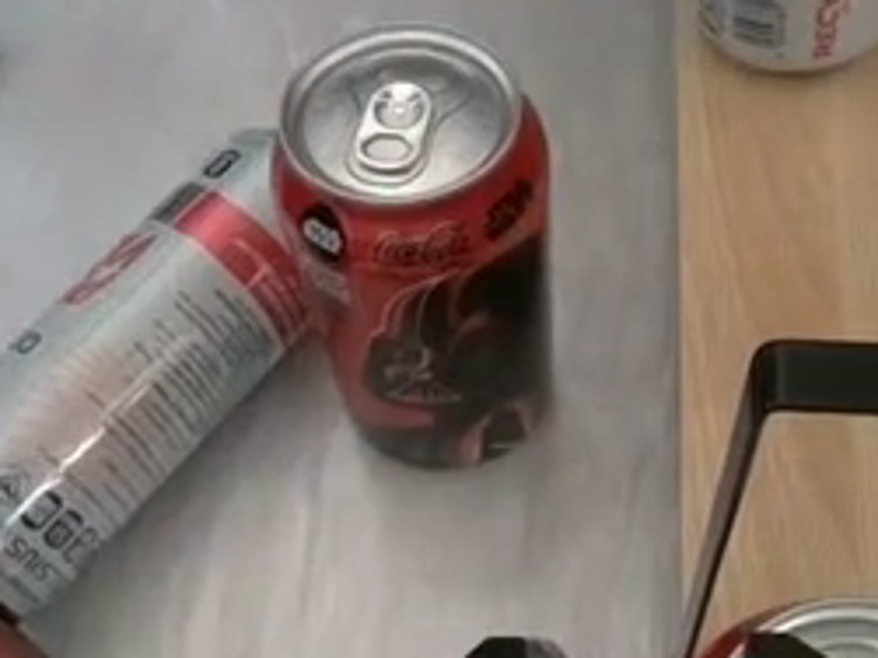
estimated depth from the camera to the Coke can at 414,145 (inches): 9.9
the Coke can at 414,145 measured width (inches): 2.3
